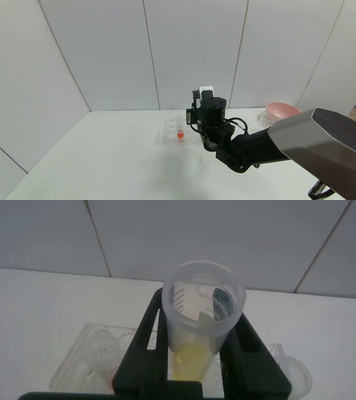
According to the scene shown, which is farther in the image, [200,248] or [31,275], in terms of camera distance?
[31,275]

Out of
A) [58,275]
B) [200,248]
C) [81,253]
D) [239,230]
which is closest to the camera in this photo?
[239,230]

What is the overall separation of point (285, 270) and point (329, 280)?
8.7 centimetres

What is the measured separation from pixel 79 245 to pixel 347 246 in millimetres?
475

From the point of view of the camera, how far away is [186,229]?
308mm

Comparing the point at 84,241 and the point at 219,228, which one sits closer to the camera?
the point at 219,228

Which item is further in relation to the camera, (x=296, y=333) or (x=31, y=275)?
(x=31, y=275)

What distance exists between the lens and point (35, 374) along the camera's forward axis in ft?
0.825

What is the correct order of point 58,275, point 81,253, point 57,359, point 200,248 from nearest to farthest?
point 57,359 < point 200,248 < point 81,253 < point 58,275

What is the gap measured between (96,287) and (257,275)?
331 millimetres

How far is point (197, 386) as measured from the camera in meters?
0.062

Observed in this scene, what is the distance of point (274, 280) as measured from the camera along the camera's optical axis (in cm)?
35.5

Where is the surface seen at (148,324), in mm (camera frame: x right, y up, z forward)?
(-15, -11, 93)

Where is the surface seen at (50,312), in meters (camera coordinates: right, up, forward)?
(-0.233, -0.020, 0.330)

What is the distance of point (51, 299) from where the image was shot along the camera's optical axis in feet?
1.166

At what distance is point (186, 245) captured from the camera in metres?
0.329

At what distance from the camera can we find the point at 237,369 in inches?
2.81

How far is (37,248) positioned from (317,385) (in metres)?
0.548

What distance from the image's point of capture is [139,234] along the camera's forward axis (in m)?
0.326

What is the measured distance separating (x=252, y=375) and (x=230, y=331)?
0.025m

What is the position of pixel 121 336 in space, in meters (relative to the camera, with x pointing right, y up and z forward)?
(-0.089, -0.056, 0.293)

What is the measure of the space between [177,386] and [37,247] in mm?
447

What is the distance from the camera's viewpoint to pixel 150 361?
73mm
